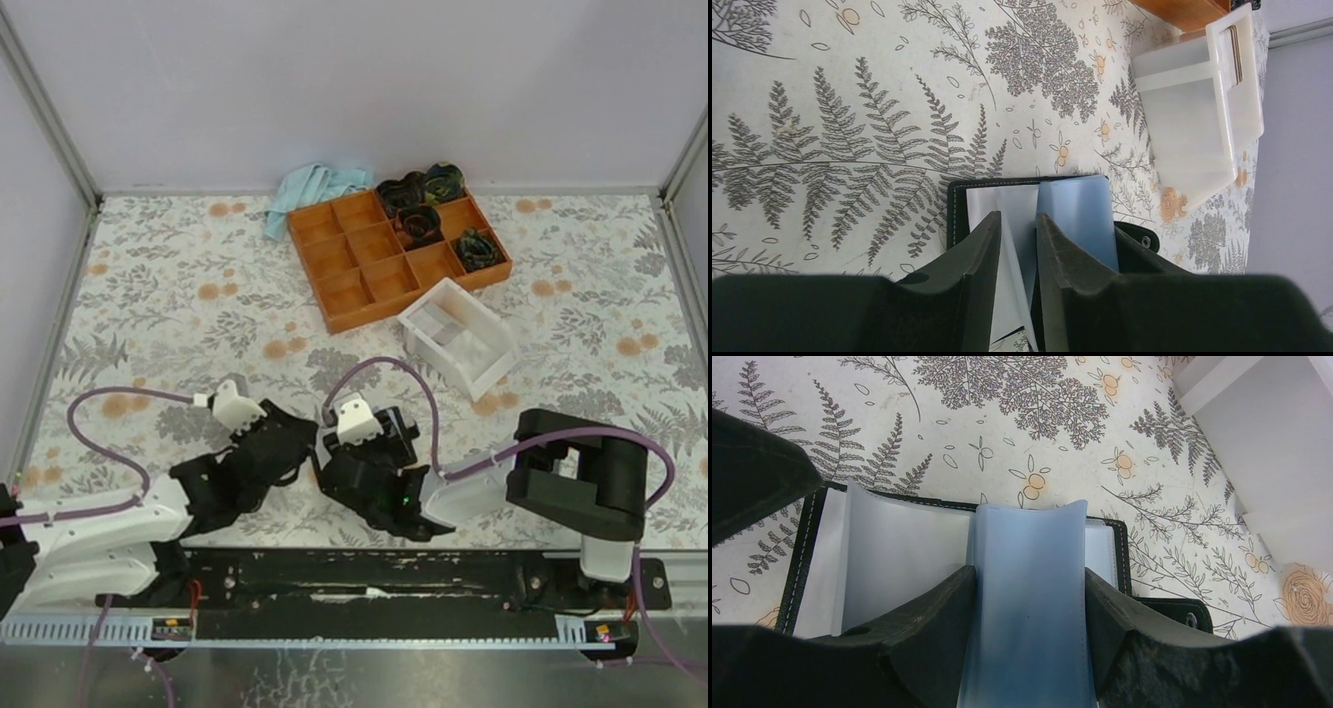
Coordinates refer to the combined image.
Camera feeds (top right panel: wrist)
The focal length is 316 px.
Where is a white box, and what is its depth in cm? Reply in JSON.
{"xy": [1189, 125], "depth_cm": 29.9}
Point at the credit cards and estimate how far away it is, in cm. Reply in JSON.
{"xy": [1234, 52], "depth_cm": 29.2}
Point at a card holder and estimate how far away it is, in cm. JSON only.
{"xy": [1075, 212], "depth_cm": 22.7}
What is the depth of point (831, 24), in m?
0.144
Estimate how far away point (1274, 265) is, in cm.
60.6
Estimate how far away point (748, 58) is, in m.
0.125
